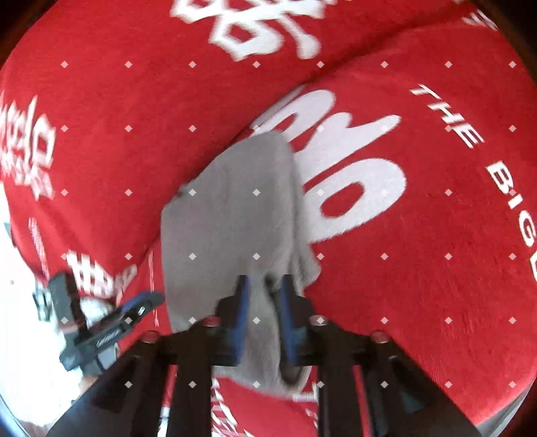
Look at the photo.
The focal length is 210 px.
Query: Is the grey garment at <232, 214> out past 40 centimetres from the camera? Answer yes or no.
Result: No.
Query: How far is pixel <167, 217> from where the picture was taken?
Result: The depth at pixel <167, 217> is 32.4 centimetres.
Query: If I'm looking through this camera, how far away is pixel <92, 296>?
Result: The distance between the lens and pixel <92, 296> is 66.3 centimetres.
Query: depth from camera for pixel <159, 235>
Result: Pixel <159, 235> is at a depth of 44.5 centimetres.
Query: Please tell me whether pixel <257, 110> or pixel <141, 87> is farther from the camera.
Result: Of the two, pixel <257, 110> and pixel <141, 87>, the farther is pixel <257, 110>.
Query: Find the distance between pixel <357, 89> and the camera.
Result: As far as I can tell, pixel <357, 89> is 18.5 centimetres from the camera.
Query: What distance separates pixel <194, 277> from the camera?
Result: Pixel <194, 277> sits 23.4 centimetres from the camera.
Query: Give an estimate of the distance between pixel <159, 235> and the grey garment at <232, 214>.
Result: From pixel <159, 235> to the grey garment at <232, 214> it is 31.3 centimetres.
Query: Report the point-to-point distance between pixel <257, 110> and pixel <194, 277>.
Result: The distance separating pixel <257, 110> and pixel <194, 277> is roughly 23.4 centimetres.
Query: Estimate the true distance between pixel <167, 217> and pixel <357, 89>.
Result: The vector from pixel <167, 217> to pixel <357, 89> has a length of 34.0 centimetres.
